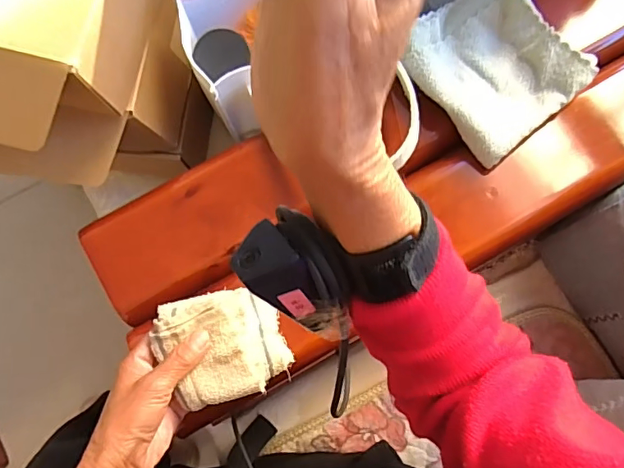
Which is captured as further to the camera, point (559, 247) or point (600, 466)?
point (559, 247)

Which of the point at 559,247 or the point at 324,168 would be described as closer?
the point at 324,168

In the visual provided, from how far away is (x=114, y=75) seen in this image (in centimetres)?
47.3

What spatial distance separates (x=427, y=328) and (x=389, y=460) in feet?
0.926

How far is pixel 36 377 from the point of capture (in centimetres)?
117.9

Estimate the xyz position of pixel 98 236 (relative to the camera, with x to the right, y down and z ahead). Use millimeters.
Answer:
(-199, 3, 470)

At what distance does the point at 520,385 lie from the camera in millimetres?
256

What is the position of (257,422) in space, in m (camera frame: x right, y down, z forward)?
(-0.067, 0.233, 0.595)

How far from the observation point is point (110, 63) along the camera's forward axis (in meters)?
0.465

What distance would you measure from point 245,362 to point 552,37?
0.413 meters

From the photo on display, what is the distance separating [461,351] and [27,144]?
394 millimetres

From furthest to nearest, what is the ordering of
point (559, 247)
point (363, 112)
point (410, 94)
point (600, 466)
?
point (559, 247) > point (410, 94) > point (600, 466) > point (363, 112)

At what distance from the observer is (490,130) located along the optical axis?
0.457 metres

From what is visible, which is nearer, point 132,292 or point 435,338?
point 435,338

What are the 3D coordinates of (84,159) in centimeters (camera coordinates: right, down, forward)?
(-23.0, -7.4, 51.6)

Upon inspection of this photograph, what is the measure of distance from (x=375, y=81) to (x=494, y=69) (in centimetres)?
37.4

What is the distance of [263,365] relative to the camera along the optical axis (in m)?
0.410

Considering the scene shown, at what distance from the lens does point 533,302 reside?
2.002ft

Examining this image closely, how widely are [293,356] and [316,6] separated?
0.346m

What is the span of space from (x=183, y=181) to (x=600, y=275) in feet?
1.480

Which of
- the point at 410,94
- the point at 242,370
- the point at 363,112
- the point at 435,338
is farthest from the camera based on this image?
the point at 410,94

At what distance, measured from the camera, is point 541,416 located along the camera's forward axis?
22.5 cm

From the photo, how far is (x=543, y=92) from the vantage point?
47.8 cm
